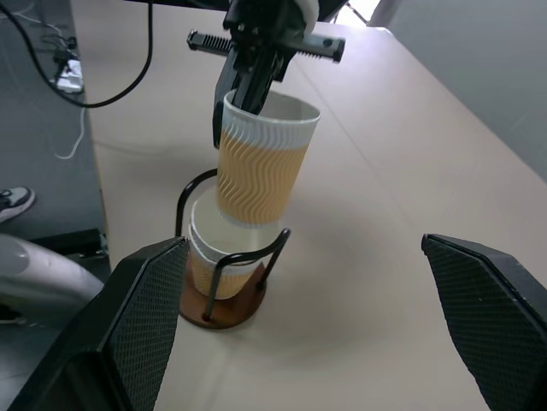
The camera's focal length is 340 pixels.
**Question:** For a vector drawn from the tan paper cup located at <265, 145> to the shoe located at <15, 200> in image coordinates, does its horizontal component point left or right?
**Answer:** left

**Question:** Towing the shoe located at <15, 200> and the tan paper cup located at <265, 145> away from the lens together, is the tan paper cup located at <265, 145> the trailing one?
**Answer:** yes

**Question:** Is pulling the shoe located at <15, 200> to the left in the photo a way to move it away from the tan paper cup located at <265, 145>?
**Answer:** yes

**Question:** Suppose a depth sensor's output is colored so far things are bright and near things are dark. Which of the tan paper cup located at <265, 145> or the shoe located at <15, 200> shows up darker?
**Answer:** the tan paper cup

